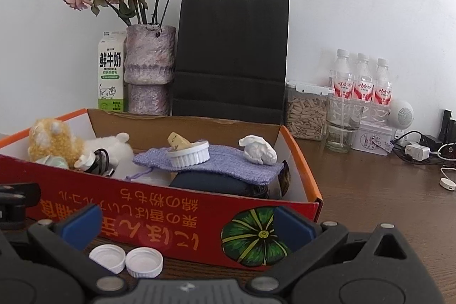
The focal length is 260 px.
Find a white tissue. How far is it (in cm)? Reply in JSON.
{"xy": [259, 153], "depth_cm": 25.9}
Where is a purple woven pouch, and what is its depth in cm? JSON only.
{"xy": [228, 160], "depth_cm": 24.8}
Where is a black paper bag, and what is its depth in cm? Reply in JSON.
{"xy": [232, 38], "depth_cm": 55.6}
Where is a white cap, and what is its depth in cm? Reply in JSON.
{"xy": [143, 263], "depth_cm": 19.0}
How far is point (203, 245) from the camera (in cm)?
19.4
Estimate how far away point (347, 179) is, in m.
0.371
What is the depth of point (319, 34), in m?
0.586
